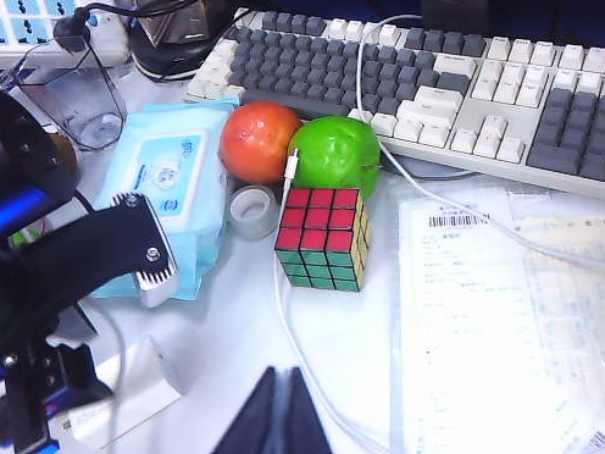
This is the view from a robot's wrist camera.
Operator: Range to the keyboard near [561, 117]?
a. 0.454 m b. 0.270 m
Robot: a
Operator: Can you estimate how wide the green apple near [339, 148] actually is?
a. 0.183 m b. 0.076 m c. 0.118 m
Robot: b
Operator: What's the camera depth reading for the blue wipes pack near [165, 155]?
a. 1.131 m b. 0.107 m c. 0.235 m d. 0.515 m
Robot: d
